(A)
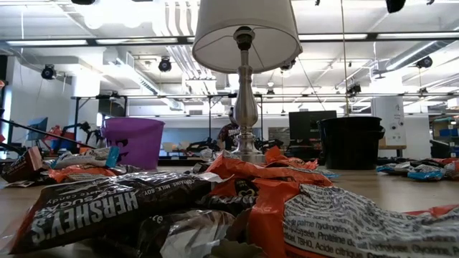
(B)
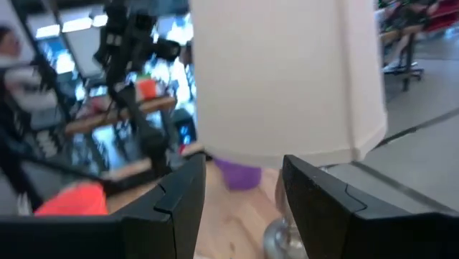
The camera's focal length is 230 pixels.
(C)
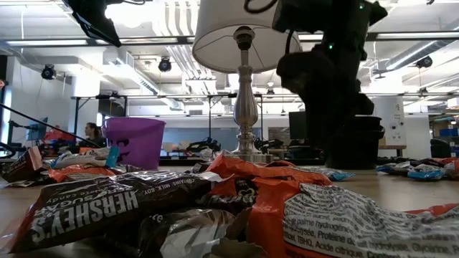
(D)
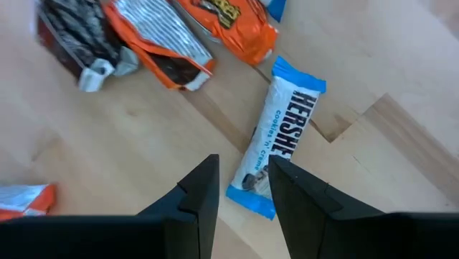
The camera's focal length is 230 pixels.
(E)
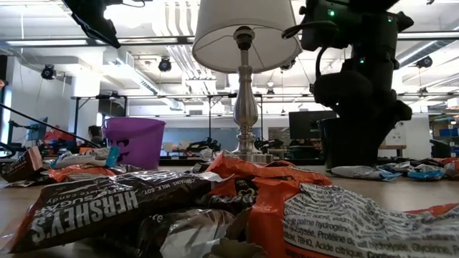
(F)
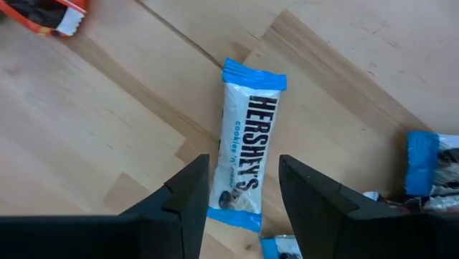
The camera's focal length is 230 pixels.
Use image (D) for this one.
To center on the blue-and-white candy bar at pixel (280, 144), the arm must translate right.
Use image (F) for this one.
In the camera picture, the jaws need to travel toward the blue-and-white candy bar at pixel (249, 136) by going up.
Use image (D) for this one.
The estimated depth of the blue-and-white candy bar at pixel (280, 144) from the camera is 13.5 cm.
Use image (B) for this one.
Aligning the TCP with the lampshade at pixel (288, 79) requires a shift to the right.
